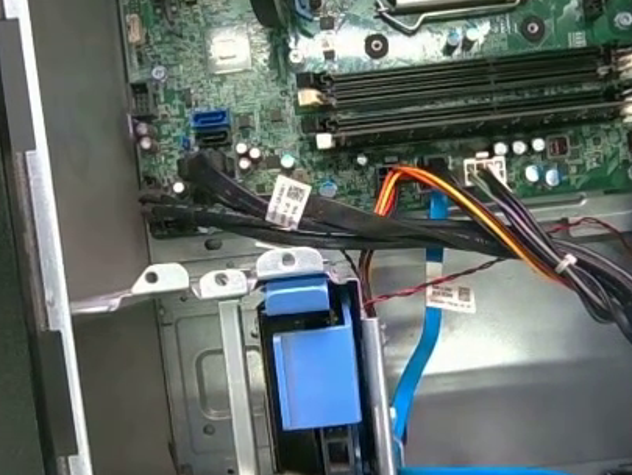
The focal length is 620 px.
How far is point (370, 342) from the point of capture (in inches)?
6.77

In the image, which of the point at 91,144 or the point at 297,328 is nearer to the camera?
the point at 297,328

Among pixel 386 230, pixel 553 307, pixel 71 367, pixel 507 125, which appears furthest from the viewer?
pixel 553 307

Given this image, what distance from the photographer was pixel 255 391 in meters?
0.168

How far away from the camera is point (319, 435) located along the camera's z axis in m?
0.167

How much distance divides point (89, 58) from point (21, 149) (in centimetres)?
11.9

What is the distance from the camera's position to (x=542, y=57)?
11.57 inches

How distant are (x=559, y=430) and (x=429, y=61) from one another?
0.199 m

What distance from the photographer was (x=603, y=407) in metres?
0.315

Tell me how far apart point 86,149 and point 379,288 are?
5.86 inches

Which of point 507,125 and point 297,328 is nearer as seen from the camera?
point 297,328

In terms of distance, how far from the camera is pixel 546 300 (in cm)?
31.7

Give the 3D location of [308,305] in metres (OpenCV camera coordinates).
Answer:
(-0.002, 0.018, 0.159)

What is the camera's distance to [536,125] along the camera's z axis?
0.972 ft

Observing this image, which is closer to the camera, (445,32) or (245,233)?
(245,233)

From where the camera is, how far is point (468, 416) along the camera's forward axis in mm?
317

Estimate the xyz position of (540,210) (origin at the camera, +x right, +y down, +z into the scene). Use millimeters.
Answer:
(112, -13, 308)

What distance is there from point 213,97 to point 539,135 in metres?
0.157

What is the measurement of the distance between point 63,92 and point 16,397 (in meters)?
0.122

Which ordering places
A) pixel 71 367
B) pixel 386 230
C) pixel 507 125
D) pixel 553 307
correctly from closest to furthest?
1. pixel 71 367
2. pixel 386 230
3. pixel 507 125
4. pixel 553 307

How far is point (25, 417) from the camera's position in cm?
14.7

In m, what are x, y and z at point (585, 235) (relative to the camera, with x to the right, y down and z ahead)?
(0.133, -0.001, 0.304)

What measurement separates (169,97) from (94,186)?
77mm
